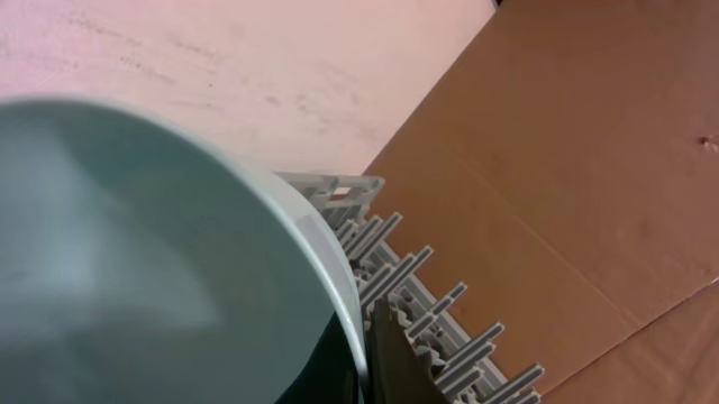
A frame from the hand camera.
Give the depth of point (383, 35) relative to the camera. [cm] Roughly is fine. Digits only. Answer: 38
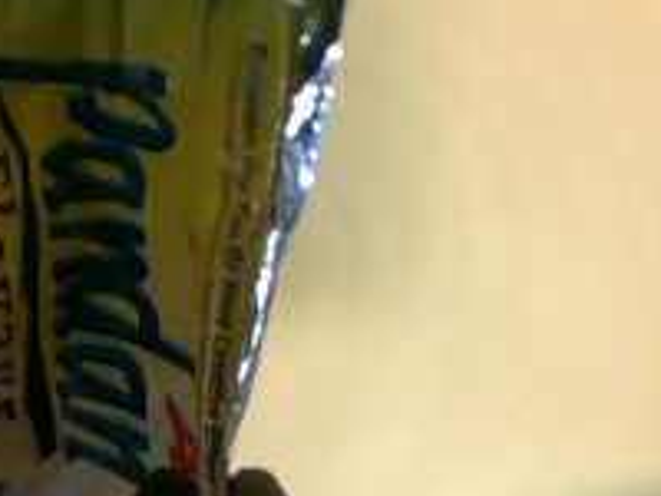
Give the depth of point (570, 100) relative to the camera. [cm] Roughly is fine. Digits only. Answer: 14
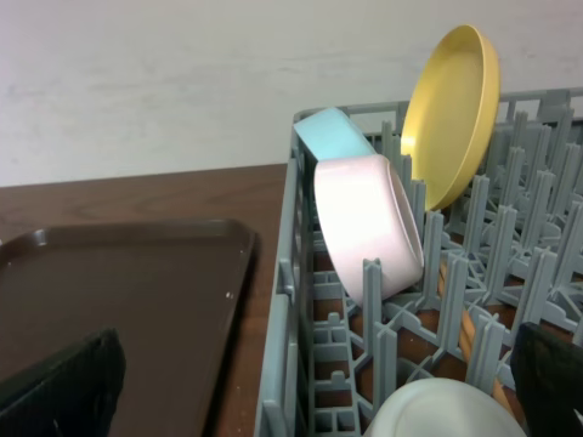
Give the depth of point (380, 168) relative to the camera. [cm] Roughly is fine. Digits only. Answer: 28
